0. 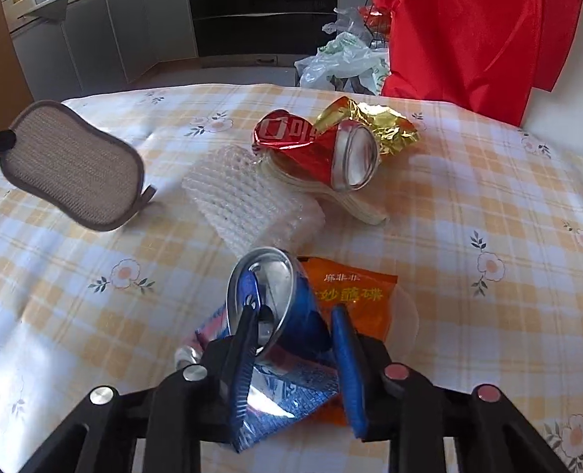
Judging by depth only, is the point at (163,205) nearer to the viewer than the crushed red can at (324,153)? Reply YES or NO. NO
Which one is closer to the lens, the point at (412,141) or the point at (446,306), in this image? The point at (446,306) is nearer.
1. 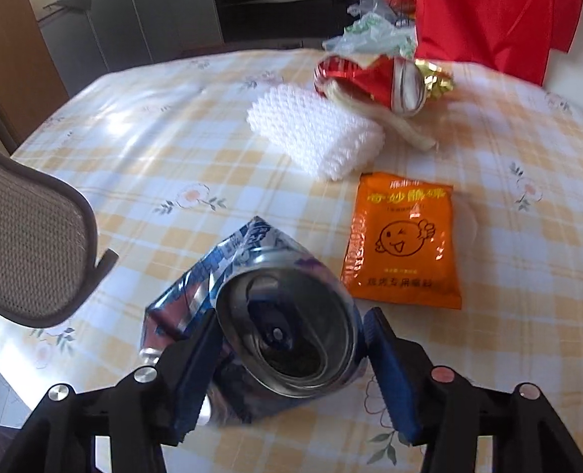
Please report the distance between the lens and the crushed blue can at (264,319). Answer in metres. It's about 0.097m away.
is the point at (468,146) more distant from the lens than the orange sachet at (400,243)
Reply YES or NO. YES
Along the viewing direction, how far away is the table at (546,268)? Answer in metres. Roughly 0.182m.
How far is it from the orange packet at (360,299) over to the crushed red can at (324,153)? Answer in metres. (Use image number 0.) I get 0.100m.
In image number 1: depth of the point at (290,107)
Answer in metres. Depth: 0.269m.
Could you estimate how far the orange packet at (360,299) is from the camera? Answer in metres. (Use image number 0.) I'd say 0.196m.
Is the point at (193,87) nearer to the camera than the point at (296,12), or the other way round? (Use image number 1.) Pretty sure it's the point at (193,87).
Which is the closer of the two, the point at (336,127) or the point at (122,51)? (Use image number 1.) That would be the point at (336,127).
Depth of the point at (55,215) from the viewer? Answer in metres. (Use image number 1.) About 0.146m from the camera.
